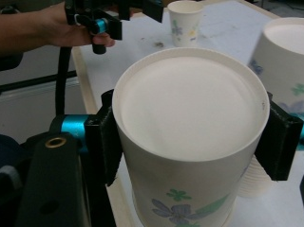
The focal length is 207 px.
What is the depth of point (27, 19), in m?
0.312
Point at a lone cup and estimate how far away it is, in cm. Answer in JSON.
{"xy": [183, 21], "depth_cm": 40.7}
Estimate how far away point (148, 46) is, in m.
0.466
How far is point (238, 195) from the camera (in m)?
0.228
